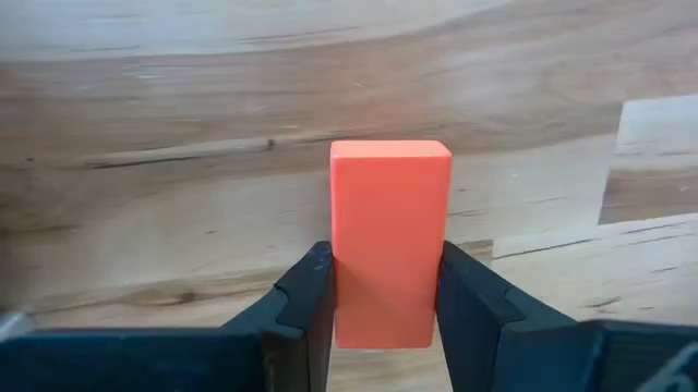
Point column 420, row 117 and the orange block near column 389, row 240: distance (cm)? Answer: 3.8 cm
Which is nearer to us in this shot, point column 546, row 316 or point column 46, row 60? Answer: Going with point column 546, row 316.
Pick the farther one: point column 244, row 261 or the orange block near column 389, row 240. Answer: Probably point column 244, row 261.
Who's farther from the camera here, point column 334, row 371 or point column 420, row 117? Answer: Point column 334, row 371 is farther.
